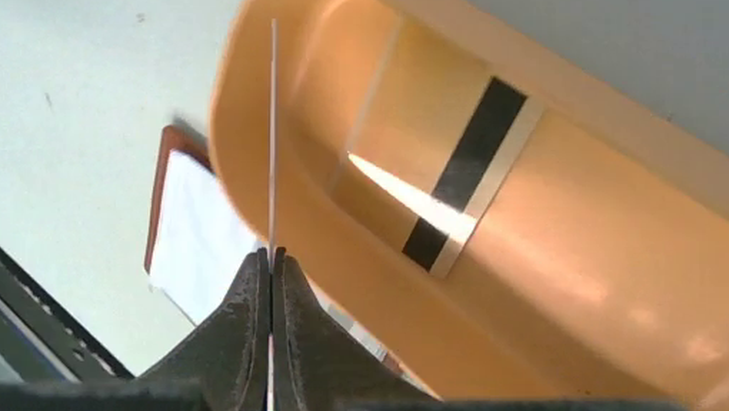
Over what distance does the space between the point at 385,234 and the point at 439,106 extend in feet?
0.180

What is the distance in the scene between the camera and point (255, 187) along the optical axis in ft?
0.752

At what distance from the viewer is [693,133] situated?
17.8 centimetres

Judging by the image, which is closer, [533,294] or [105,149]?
[533,294]

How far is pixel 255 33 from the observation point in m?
0.203

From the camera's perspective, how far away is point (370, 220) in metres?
0.242

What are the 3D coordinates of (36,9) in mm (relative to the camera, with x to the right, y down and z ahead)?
(-190, -115, 333)

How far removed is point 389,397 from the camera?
0.070 metres

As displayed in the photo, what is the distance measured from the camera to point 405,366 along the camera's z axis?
0.718 feet

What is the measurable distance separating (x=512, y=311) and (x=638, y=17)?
103 millimetres

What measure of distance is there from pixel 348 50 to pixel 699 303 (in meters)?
0.135

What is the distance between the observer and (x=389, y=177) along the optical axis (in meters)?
0.233

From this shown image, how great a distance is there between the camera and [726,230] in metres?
0.180

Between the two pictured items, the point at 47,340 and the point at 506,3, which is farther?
the point at 47,340

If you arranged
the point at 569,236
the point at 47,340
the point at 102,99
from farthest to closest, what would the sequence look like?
the point at 47,340 > the point at 102,99 > the point at 569,236

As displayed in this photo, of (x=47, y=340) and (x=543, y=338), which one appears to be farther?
(x=47, y=340)

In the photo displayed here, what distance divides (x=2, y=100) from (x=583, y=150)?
0.376 meters

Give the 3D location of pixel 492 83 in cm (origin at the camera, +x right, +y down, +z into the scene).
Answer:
(4.0, -3.9, 20.2)

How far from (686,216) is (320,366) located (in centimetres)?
14.0

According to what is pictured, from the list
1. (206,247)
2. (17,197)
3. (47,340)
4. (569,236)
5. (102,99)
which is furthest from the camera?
(47,340)

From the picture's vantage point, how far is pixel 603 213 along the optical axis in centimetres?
19.7

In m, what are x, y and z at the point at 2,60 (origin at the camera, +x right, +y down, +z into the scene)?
(-0.239, -0.096, 0.375)

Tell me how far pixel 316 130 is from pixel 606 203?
0.342 feet
